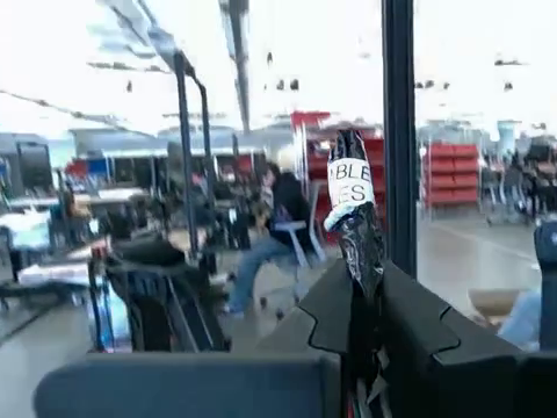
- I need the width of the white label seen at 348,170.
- Roughly 1.0 cm.
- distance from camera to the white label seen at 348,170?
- Depth: 9.2 cm.
